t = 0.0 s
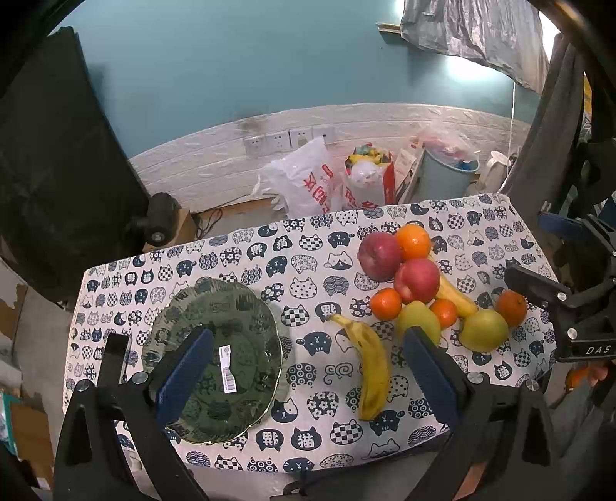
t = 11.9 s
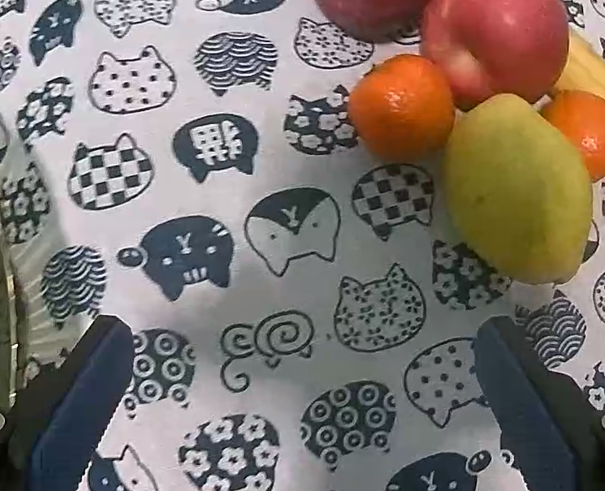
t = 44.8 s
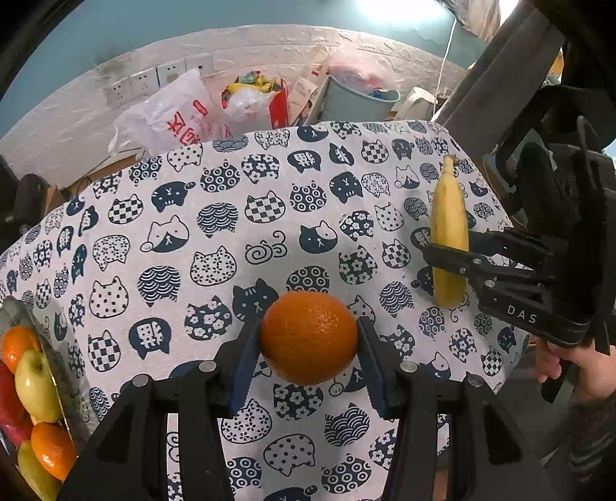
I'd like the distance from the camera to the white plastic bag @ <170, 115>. 44.4 cm
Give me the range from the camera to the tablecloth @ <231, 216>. 22.0 cm
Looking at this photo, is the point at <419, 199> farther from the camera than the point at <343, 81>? no
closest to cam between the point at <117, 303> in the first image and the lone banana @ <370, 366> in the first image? the lone banana @ <370, 366> in the first image
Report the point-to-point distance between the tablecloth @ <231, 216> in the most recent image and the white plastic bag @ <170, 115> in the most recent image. 48.0 cm
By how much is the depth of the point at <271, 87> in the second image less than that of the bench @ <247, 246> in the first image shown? 19.5 cm
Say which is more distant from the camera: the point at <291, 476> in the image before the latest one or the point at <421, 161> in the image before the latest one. the point at <421, 161> in the image before the latest one
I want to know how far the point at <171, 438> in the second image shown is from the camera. 18.9 cm
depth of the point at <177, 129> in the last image 48.0 cm
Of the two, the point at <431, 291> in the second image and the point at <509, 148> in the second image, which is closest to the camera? the point at <509, 148> in the second image
